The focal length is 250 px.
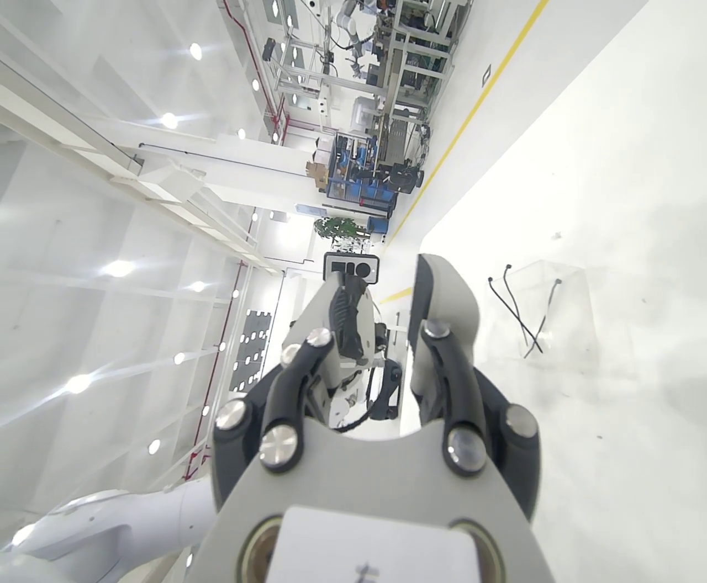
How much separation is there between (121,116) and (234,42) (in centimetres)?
298.4

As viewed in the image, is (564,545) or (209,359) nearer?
(564,545)

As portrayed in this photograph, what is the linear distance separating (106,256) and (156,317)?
136.5cm

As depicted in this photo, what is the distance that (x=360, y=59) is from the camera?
3498 millimetres

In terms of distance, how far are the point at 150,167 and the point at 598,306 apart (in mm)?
5772

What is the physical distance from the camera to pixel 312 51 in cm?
384.9

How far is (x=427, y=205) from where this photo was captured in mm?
3197

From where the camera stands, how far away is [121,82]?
360.8 centimetres

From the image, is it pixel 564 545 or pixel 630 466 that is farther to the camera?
pixel 564 545

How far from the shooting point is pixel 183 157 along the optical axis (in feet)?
14.797

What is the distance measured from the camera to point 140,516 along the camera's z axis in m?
0.369

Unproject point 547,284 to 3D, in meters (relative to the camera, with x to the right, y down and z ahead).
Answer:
(0.188, 0.012, 0.267)

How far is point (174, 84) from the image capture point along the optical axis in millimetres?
4242

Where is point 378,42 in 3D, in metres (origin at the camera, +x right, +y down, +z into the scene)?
(0.049, -3.009, 3.207)

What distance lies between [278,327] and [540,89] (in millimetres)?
7031

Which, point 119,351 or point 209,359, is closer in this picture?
point 119,351

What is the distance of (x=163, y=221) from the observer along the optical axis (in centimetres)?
473.4
